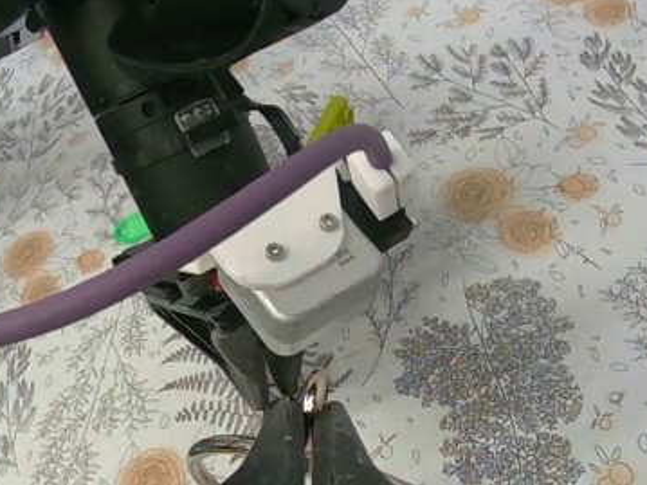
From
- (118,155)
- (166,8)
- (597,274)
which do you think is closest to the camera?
(166,8)

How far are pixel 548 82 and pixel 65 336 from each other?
333 mm

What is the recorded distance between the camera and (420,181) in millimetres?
465

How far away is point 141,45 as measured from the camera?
276 millimetres

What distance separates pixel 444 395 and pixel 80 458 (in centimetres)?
20.1

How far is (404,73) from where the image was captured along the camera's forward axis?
20.77 inches

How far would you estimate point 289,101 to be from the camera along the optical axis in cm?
54.6

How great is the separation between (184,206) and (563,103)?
265mm

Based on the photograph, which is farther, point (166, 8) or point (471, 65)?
point (471, 65)

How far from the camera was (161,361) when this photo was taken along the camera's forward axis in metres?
0.441

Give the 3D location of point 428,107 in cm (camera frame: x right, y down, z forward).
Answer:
(6.5, -8.4, 50.1)

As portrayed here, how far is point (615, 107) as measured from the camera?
1.492 ft

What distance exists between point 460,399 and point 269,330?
0.515ft

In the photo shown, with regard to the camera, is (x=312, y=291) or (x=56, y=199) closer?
(x=312, y=291)

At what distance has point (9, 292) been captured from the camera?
0.514 meters

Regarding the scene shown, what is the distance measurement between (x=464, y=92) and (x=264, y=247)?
0.294 meters

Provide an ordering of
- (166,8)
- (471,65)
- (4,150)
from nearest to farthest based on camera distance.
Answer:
1. (166,8)
2. (471,65)
3. (4,150)

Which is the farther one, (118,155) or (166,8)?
(118,155)

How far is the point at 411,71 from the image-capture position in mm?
527

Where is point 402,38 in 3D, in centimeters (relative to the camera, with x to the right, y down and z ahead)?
(5.4, -13.8, 55.0)

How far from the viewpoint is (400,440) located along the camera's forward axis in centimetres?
36.7

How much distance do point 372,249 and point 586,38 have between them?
31.9 cm

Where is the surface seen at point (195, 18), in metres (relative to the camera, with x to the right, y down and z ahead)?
(-0.042, -0.072, 0.260)
